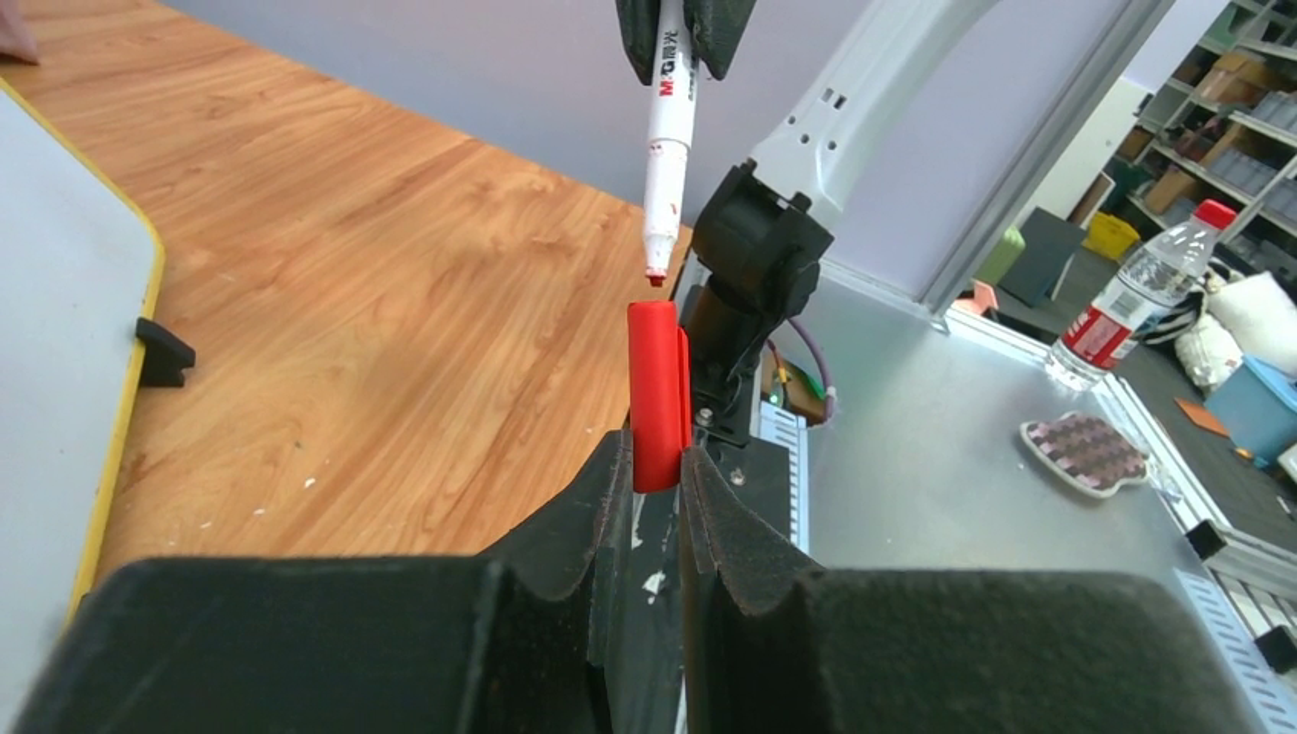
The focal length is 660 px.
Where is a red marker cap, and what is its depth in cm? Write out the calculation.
Pixel: (659, 343)
Opposite edges: (657, 301), (662, 489)
Apparent size = √((662 − 657)² + (489 − 301)²) = 188 px
Actual size ≈ 4.0 cm
Distance = focal length × actual size / apparent size = 660 × 4.0 / 188 = 14.0 cm
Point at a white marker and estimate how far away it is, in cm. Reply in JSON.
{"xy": [678, 64], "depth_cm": 14.1}
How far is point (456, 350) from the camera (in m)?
0.439
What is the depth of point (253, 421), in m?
0.341
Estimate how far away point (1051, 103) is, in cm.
65.7
